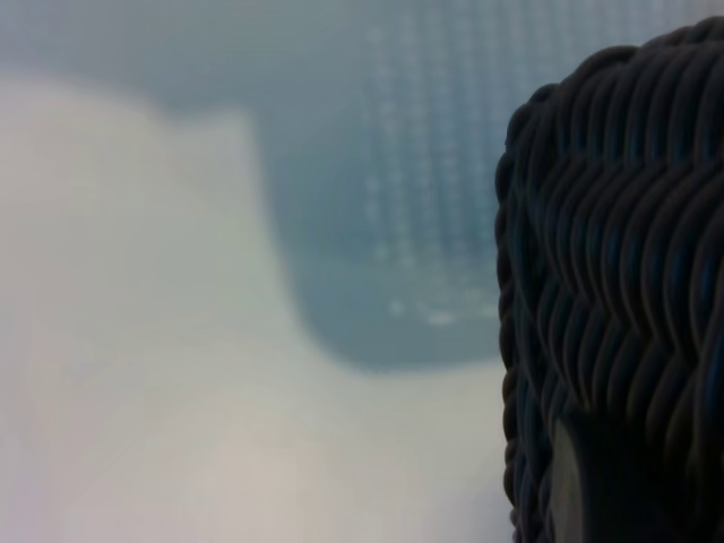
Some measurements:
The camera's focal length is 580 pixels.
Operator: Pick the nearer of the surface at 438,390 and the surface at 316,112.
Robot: The surface at 316,112
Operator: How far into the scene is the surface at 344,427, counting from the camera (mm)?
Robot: 220 mm
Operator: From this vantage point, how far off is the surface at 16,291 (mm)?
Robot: 172 mm
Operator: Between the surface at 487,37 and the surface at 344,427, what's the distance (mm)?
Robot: 149 mm
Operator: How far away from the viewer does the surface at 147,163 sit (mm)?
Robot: 176 mm
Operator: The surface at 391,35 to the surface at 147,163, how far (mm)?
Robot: 87 mm
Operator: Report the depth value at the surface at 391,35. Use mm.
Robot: 191 mm
